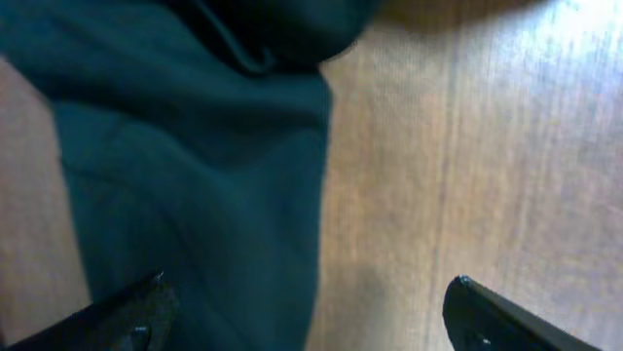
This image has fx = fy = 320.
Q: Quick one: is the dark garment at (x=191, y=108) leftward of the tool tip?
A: yes
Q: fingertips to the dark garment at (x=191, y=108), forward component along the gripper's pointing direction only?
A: 5cm in the pointing direction.
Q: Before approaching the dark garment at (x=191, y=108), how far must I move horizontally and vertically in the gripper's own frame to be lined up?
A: Go 5cm to the left and 4cm up.
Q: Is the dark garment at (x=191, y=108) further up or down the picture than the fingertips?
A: The dark garment at (x=191, y=108) is further up in the picture.
